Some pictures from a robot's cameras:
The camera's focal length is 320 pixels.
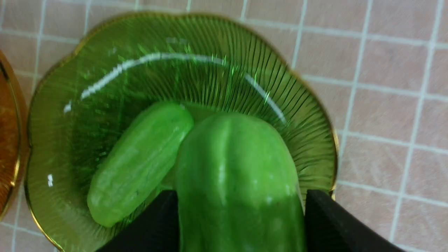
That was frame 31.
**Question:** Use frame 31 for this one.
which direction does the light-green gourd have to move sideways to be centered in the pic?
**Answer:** Right.

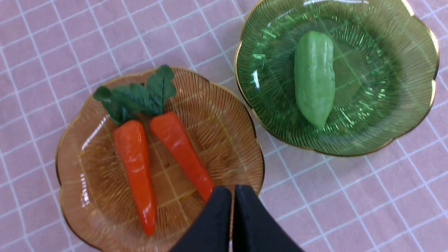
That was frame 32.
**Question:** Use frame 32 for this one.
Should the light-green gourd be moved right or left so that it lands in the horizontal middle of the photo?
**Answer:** Left.

